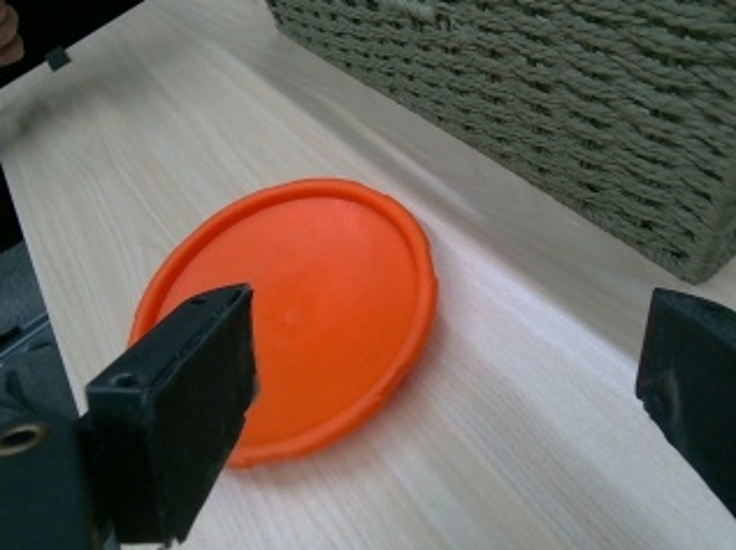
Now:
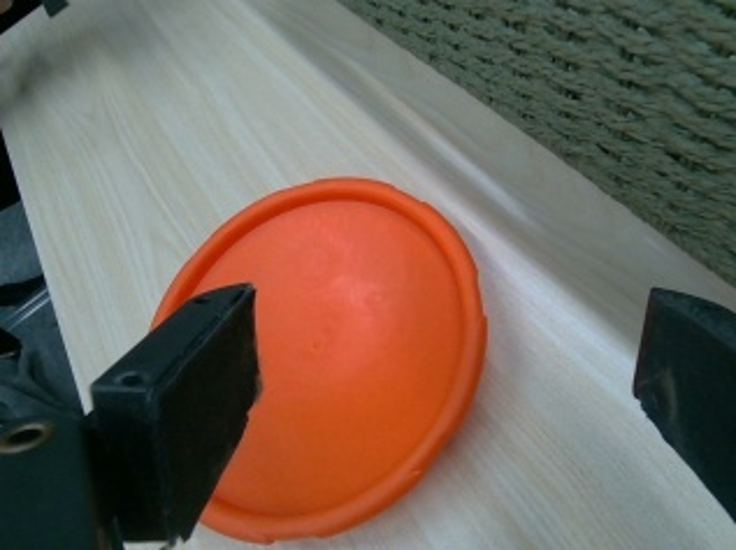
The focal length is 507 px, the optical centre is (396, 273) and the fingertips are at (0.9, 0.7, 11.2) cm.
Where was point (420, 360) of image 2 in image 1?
[380, 318]
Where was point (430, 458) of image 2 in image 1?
[390, 387]
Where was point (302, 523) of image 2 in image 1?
[277, 446]
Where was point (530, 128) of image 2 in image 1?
[472, 139]
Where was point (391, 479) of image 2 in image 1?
[355, 405]
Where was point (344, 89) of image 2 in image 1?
[318, 118]
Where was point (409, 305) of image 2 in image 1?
[371, 277]
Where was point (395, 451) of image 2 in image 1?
[358, 388]
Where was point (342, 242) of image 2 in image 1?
[313, 231]
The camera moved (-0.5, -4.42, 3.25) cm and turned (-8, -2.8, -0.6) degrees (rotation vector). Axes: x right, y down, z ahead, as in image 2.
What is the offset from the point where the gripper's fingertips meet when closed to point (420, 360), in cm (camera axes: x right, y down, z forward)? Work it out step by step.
Match in image 1: (380, 318)
Lens distortion: small
With the camera's turn undone = (380, 318) rotated by (8, 2.8, 0.6) degrees = (405, 247)
Parallax in y = 247 − 360 = -113 px
Pixels from centre = 247 − 273 = -26 px
Depth = (focal length × move down − pixels from centre × move ahead) / parallax = (507 × (-4.42) − (-26) × 3.25) / (-113) = (-2240.94 − (-84.5)) / (-113) = -2156.44 / (-113) = 19.1 cm
Right of the camera = (x − centre x) × depth / focal length = (420 − 396) × 19.1 / 507 = 0.9 cm
Down from the camera = (y − centre y) × depth / focal length = (360 − 273) × 19.1 / 507 = 3.3 cm
Offset = (right, down, depth) − fingertips = (0.9, 3.3, 19.1) − (0.9, 0.7, 11.2) = (0.0, 2.6, 7.9) cm
If I closed now, would that point be between the fingertips? no
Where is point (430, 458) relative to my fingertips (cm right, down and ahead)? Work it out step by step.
Match in image 1: (390, 387)
Lens distortion: small
With the camera's turn undone = (390, 387) rotated by (8, 2.8, 0.6) degrees = (414, 315)
Parallax in y = 315 − 458 = -143 px
Pixels from centre = 315 − 273 = 42 px
Depth = (focal length × move down − pixels from centre × move ahead) / parallax = (507 × (-4.42) − 42 × 3.25) / (-143) = (-2240.94 − 136.5) / (-143) = -2377.44 / (-143) = 16.6 cm
Right of the camera = (x − centre x) × depth / focal length = (430 − 396) × 16.6 / 507 = 1.1 cm
Down from the camera = (y − centre y) × depth / focal length = (458 − 273) × 16.6 / 507 = 6.1 cm
Offset = (right, down, depth) − fingertips = (1.1, 6.1, 16.6) − (0.9, 0.7, 11.2) = (0.2, 5.4, 5.4) cm
If I closed now, would that point be between the fingertips? no
